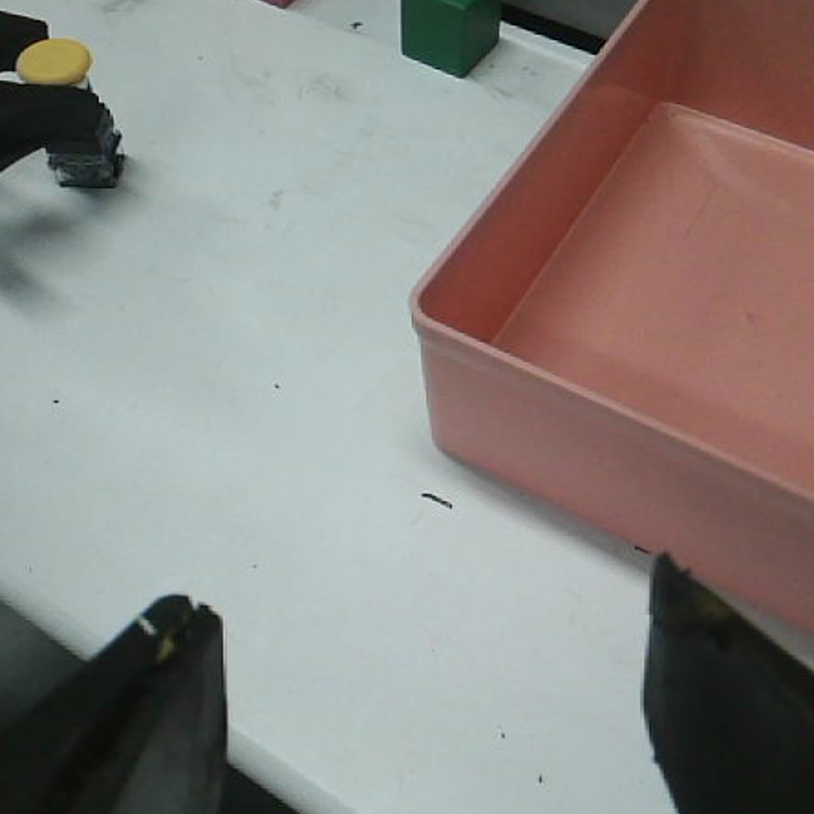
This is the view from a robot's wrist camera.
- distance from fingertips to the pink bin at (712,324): 39.4 centimeters
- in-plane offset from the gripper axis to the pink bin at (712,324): right by 15.1 centimeters, down by 5.3 centimeters
